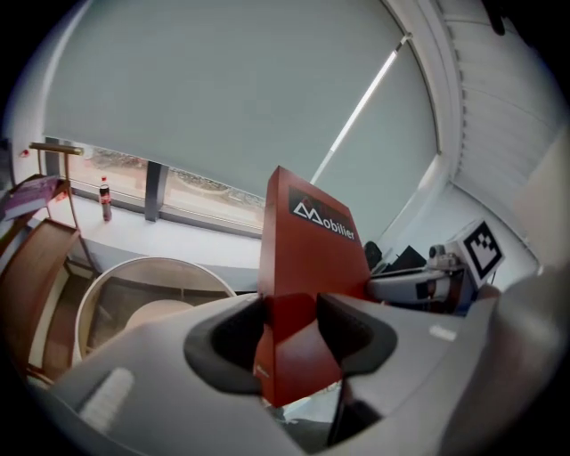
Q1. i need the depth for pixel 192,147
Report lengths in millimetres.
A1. approx. 455 mm

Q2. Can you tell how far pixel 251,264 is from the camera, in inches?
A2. approx. 31 in

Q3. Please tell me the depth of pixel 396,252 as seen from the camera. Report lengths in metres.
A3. approx. 2.01 m

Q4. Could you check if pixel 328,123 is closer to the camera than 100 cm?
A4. yes

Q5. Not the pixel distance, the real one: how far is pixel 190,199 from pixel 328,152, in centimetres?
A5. approx. 94 cm

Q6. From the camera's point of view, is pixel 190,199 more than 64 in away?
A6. no

